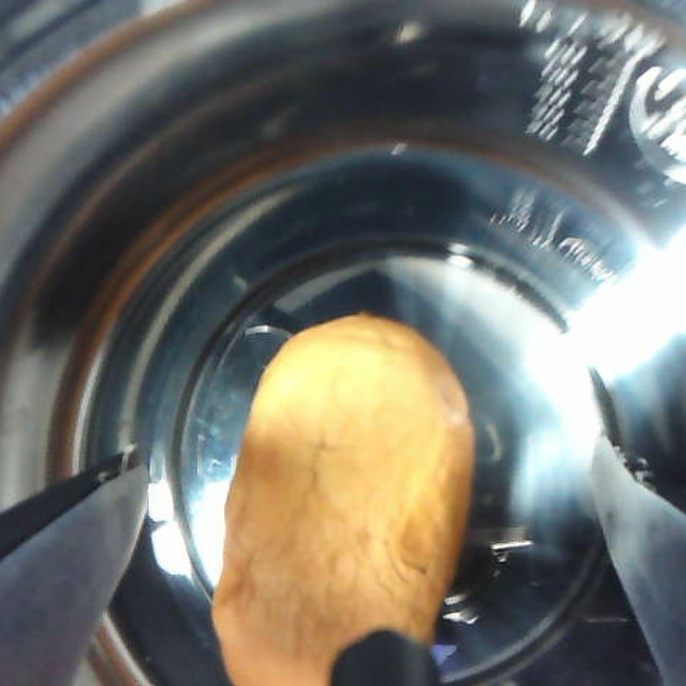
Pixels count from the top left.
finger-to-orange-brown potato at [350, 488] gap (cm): 0.8
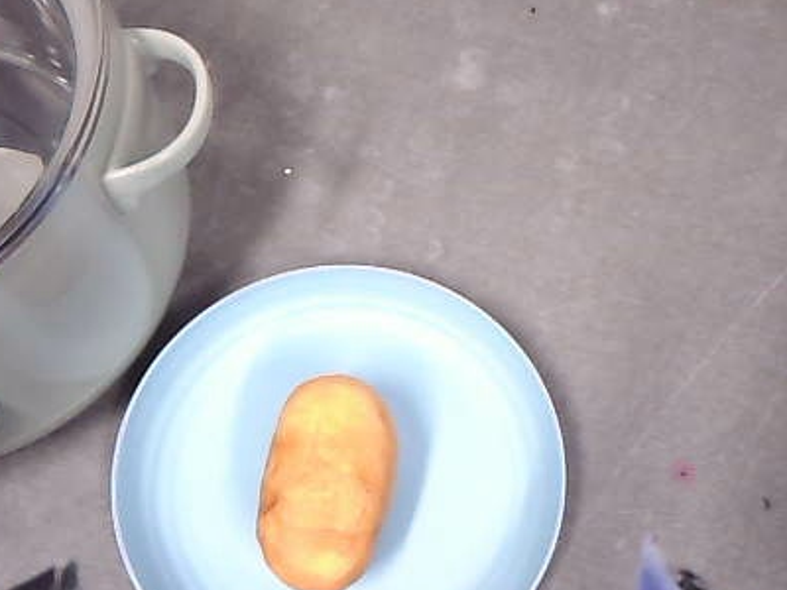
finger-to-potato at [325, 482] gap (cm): 22.2
